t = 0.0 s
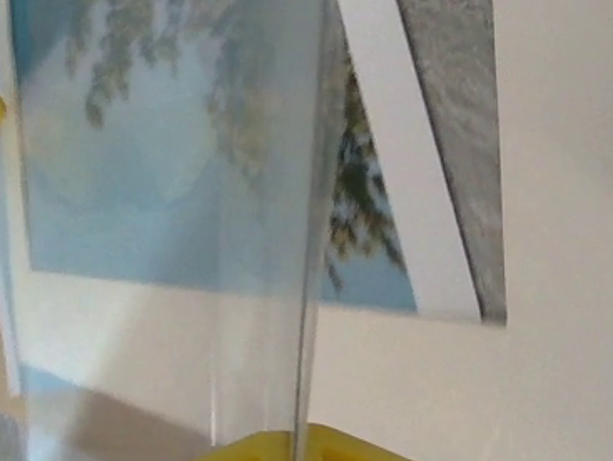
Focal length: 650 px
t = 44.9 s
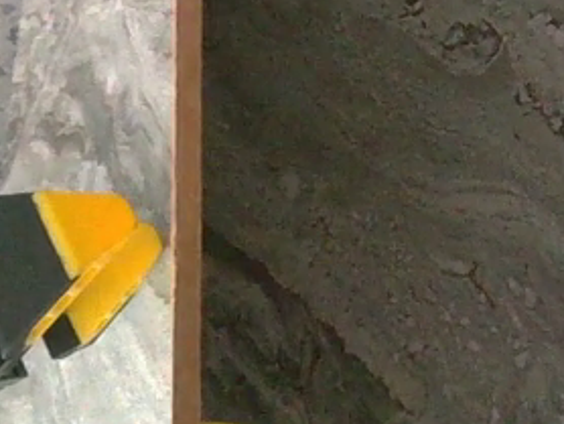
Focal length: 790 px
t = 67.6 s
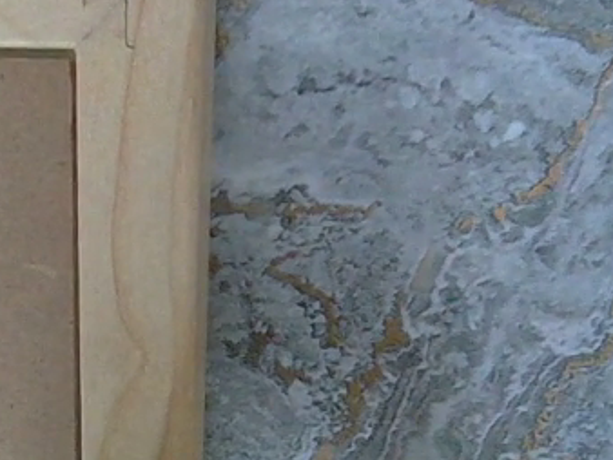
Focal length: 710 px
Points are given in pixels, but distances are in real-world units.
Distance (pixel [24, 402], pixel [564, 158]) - 8.2 cm
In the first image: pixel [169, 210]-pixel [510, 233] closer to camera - Pixel [510, 233]
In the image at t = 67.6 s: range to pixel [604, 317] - 10.4 cm
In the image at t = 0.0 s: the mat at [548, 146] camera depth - 13.5 cm
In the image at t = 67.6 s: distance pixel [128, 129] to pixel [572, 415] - 7.4 cm
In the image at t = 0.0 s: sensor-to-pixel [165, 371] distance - 24.2 cm
